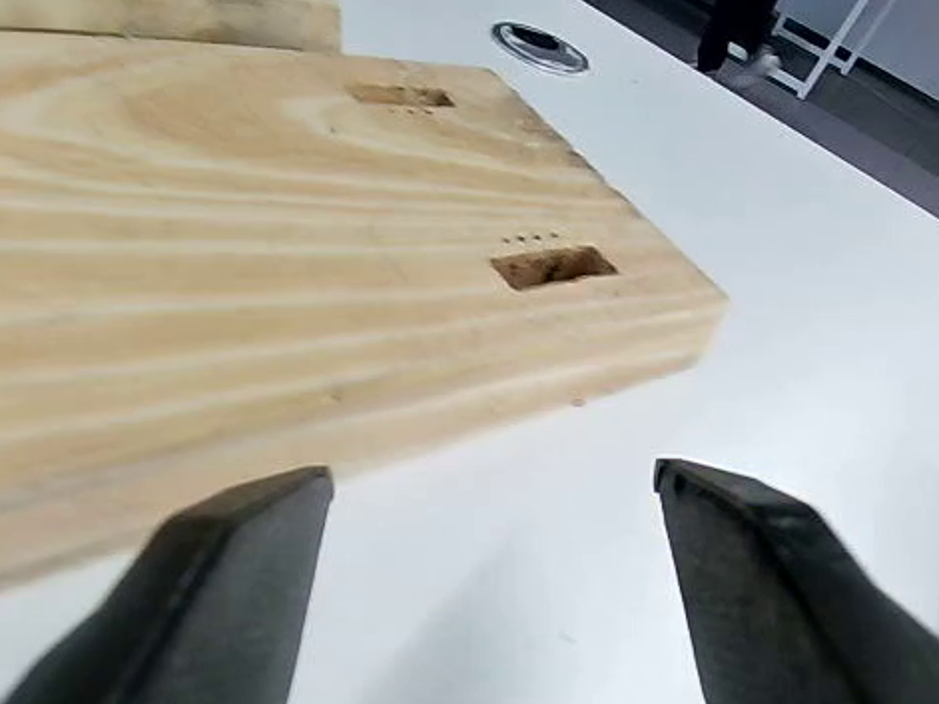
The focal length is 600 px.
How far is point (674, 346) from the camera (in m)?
0.173
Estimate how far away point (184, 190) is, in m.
0.137
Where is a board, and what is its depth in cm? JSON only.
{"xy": [210, 268], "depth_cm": 12.5}
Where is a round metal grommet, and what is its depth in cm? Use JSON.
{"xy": [533, 44], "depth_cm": 31.4}
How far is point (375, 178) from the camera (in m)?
0.163
